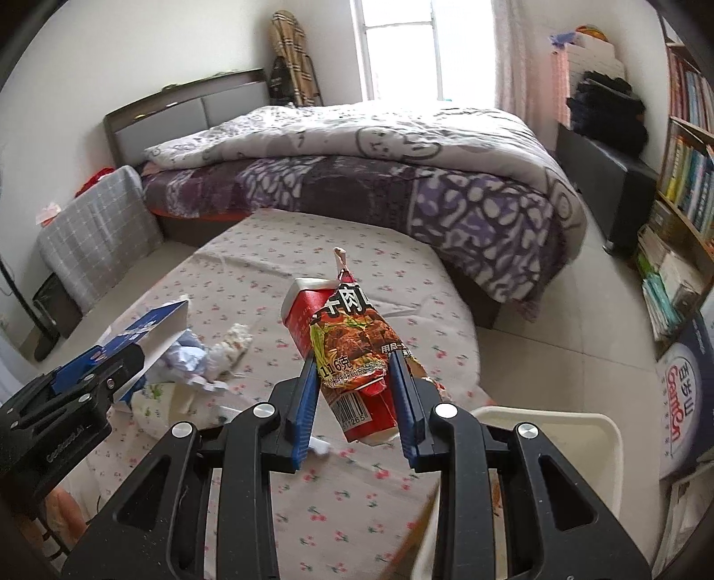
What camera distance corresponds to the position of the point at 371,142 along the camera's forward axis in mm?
562

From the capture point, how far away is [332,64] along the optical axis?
200.3 centimetres

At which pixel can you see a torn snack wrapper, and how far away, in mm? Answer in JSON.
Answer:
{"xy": [353, 344], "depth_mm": 118}

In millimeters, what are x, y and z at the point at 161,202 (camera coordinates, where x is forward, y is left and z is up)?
(999, 916, 421)

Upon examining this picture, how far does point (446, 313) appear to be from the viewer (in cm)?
35.2

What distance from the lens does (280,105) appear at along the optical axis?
199.7 centimetres

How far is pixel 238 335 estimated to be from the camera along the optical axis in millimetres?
332

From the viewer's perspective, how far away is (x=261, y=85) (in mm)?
1805

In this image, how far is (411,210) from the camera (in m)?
0.502

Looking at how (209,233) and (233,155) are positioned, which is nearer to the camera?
(233,155)

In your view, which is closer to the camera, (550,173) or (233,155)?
(550,173)

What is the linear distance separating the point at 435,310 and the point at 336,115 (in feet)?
4.166

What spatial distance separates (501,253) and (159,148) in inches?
67.59

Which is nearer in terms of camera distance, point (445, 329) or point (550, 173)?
point (445, 329)

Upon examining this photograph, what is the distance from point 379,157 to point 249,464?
0.630 meters

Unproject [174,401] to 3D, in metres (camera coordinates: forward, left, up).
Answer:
(0.254, 0.216, -0.129)

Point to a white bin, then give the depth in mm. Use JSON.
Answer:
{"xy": [549, 428], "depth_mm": 228}

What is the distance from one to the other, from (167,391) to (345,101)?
9.359 ft

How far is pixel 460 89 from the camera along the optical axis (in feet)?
5.847

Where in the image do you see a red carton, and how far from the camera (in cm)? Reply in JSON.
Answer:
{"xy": [308, 312], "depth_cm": 13.3}
